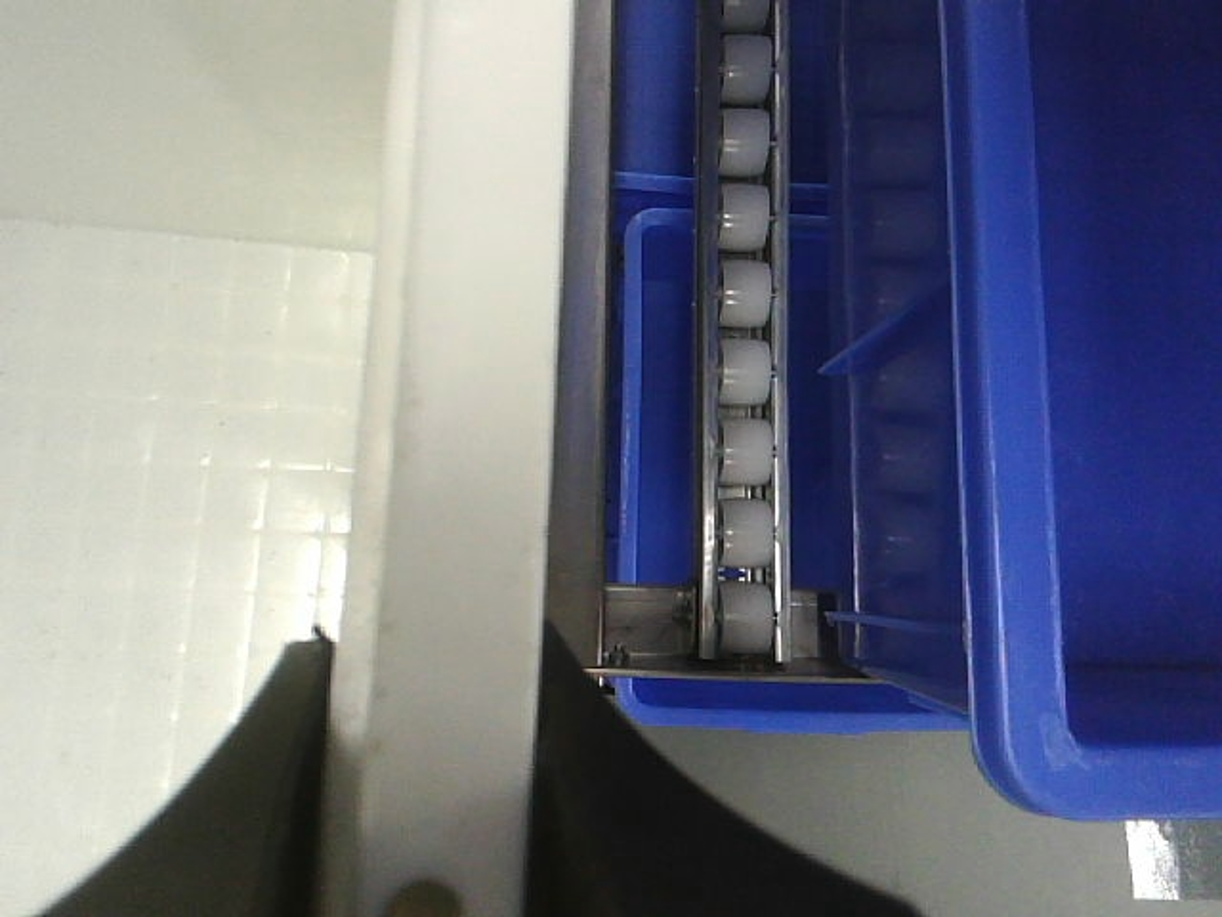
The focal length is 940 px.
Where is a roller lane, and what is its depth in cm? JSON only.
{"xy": [747, 344], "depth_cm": 41.4}
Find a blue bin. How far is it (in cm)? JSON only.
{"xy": [1089, 383], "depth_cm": 41.3}
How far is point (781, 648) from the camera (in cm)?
37.8
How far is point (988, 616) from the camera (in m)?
0.208
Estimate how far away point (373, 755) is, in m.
0.084
